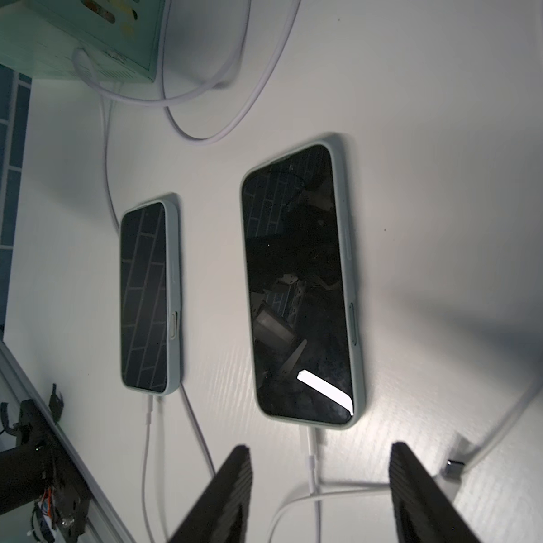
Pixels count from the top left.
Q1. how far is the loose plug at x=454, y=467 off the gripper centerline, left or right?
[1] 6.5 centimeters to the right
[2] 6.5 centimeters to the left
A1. [1]

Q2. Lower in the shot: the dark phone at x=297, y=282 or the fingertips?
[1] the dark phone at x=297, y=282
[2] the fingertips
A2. [2]

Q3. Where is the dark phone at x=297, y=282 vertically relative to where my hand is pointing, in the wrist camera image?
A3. 0.6 centimeters up

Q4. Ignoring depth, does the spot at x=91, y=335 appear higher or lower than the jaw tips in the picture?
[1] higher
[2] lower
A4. [1]

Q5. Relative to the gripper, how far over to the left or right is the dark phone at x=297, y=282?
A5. 0.9 centimeters to the left

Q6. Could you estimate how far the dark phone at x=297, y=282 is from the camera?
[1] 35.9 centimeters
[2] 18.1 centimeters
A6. [2]

